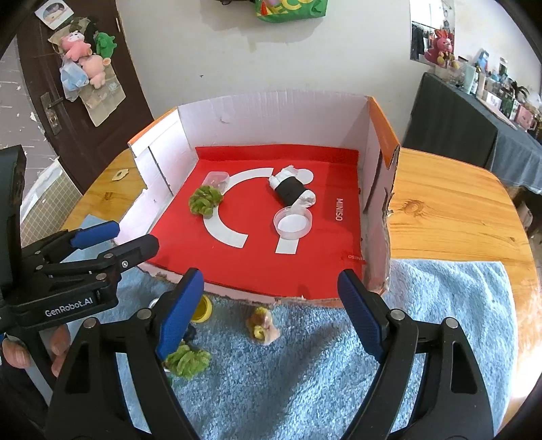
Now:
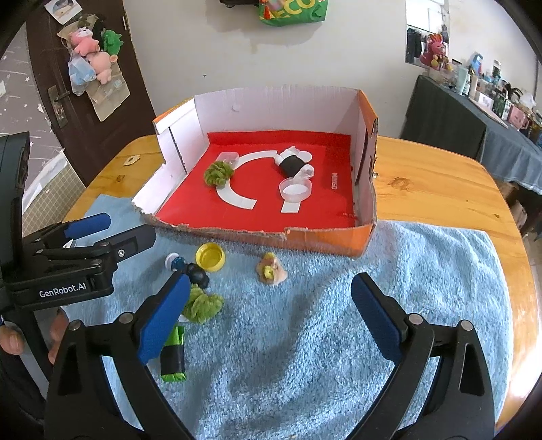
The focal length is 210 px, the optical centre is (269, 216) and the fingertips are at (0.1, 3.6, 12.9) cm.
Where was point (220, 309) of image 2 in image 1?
[208, 365]
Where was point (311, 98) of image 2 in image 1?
[313, 106]
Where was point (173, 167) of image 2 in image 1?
[156, 190]
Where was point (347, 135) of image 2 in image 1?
[354, 150]
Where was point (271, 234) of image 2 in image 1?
[259, 302]
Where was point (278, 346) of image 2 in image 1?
[269, 406]
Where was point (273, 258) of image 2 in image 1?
[264, 315]
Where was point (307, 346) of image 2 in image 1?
[299, 408]
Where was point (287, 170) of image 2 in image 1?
[284, 197]
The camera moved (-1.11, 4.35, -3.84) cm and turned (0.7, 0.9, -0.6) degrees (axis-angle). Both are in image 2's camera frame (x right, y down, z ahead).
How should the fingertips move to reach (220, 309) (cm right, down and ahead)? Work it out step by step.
Same point in image 1: (208, 365)
Lens distortion: too large to triangulate
Estimated depth ≈ 17.6 cm
Right of the camera ≈ -4.4 cm
Down from the camera ≈ 8.5 cm
Offset = (right, down, depth) − fingertips = (-4.4, 8.5, 17.6) − (0.1, 3.6, 12.9) = (-4.5, 4.9, 4.7) cm
Would closing now pinch that exact spot? no
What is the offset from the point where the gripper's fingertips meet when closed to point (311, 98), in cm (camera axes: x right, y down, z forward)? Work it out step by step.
Same point in image 1: (313, 106)
Lens distortion: too large to triangulate
Estimated depth ≈ 27.5 cm
Right of the camera ≈ 6.4 cm
Down from the camera ≈ -17.8 cm
Offset = (right, down, depth) − fingertips = (6.4, -17.8, 27.5) − (0.1, 3.6, 12.9) = (6.3, -21.4, 14.6) cm
Would closing now pinch that exact spot? no
